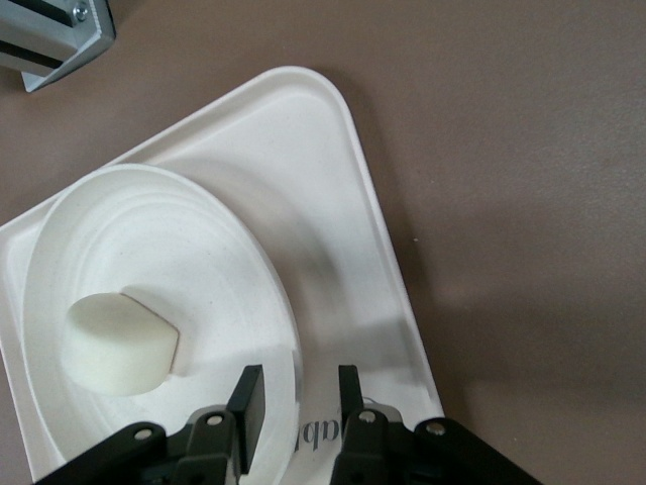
What's the as-the-crow-flies distance from the bun located at 116,344 to the plate located at 151,232? Measure in millimeters. Answer: 63 mm.
Depth reading at the plate located at 151,232? Measure in millimeters. Answer: 223 mm.
What's the camera's distance to the tray located at 303,162? Measure in millimeters. Answer: 184 mm.
If I'm looking through this camera, how far away is the bun located at 116,344? Measure in millimeters. Answer: 196 mm.
Which is at less depth: point 400,184 or point 164,140? Answer: Point 400,184.
What's the spatial distance between point 330,167 and point 105,106? Measure in millimeters. Answer: 159 mm.
I'd like the distance from the camera to point 553,257. Measure in millimeters. Answer: 150 mm.
Guess how far point 105,106 is from the lens. Measure in millimeters. Answer: 239 mm.
